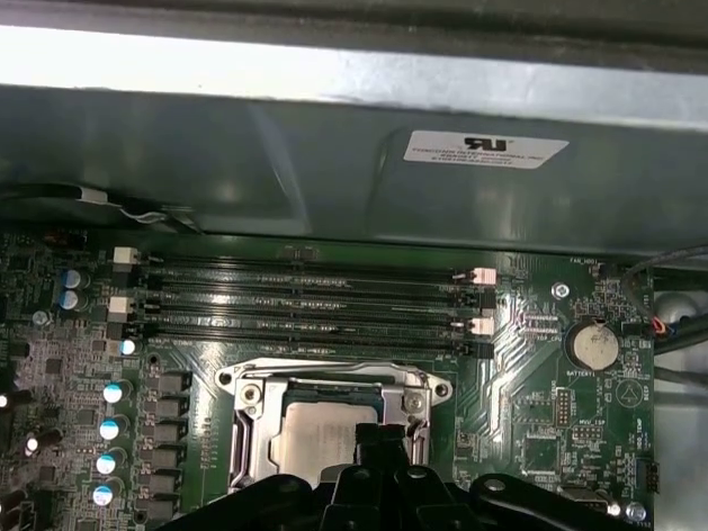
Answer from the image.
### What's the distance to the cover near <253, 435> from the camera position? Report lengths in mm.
185 millimetres

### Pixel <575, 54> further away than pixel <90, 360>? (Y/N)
N

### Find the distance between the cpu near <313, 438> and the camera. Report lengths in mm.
183 millimetres

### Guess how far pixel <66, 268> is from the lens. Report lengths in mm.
195 millimetres

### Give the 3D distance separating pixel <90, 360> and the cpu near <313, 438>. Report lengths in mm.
102 millimetres

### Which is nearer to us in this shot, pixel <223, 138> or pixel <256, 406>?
Pixel <223, 138>

